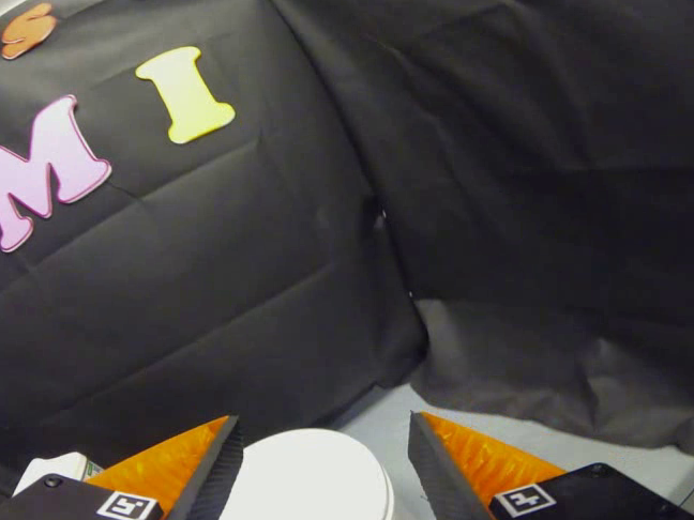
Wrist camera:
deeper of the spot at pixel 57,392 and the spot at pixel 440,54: The spot at pixel 57,392
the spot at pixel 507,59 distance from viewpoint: 44 cm
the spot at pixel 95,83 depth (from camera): 59 cm
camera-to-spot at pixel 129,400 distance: 69 cm
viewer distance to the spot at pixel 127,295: 68 cm
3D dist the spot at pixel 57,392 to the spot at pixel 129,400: 22 cm
